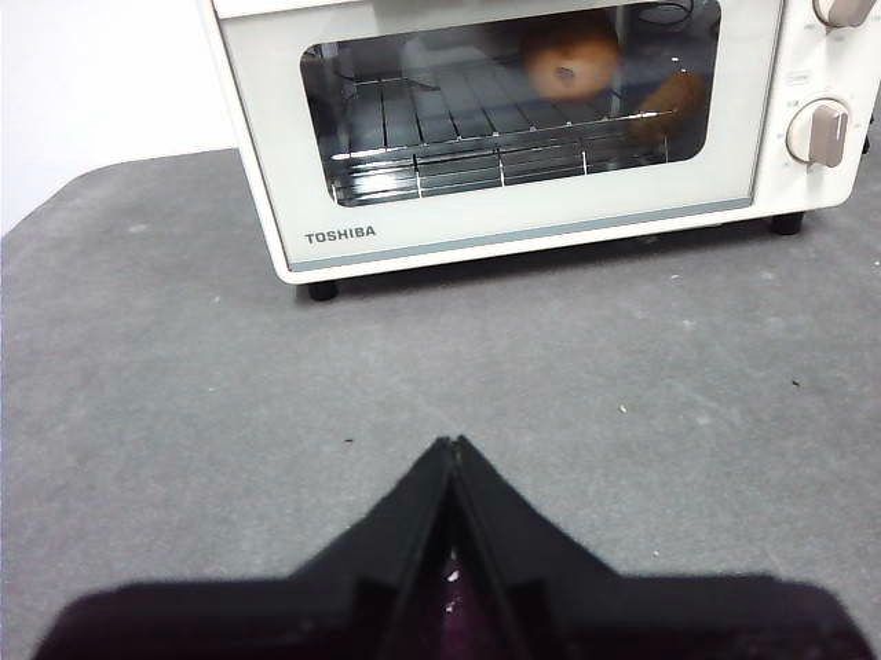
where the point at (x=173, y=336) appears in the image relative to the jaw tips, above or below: above
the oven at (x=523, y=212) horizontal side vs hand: right
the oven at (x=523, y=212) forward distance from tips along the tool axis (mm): 280
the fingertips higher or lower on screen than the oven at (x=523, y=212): lower
